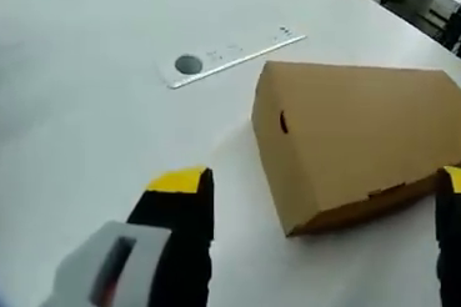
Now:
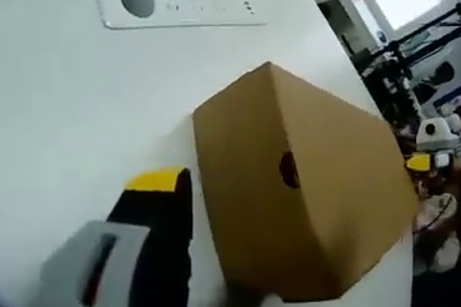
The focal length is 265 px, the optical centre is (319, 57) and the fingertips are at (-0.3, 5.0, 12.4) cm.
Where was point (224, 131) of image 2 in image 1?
[261, 121]
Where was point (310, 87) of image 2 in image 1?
[321, 67]
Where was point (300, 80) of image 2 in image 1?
[307, 64]
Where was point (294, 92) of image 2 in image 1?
[295, 76]
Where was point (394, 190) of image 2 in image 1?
[445, 128]
